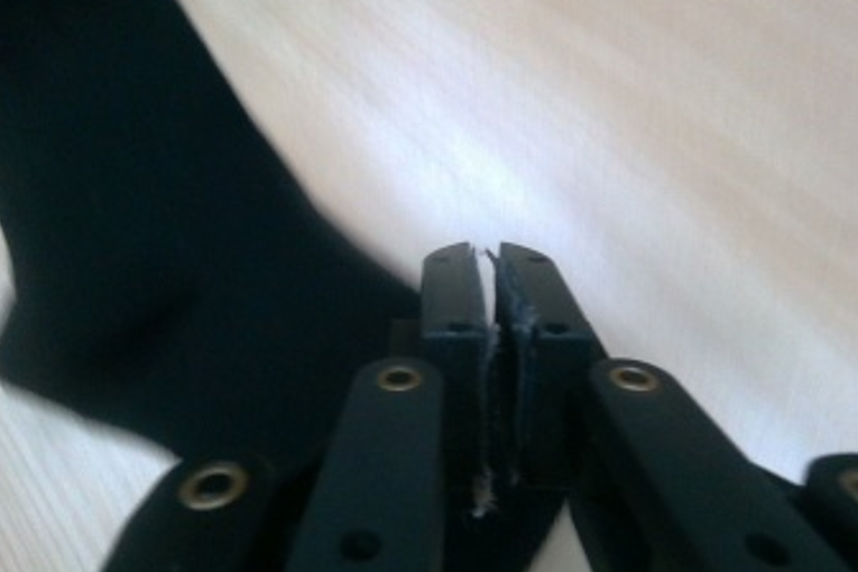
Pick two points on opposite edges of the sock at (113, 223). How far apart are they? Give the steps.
Physical size ≈ 8.6 cm
Endpoints: (16, 302), (246, 116)
Apparent size = √((246 - 16)² + (302 - 116)²) = 296 px
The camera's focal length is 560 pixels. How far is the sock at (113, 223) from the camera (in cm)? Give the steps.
Depth = focal length · physical size / apparent size = 560 · 8.6 / 296 = 16.3 cm
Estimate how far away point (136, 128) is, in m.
0.179
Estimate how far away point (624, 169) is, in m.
0.171
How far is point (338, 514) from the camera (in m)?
0.051
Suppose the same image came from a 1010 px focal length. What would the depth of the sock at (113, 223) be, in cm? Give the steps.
Depth = focal length · physical size / apparent size = 1010 · 8.6 / 296 = 29.3 cm
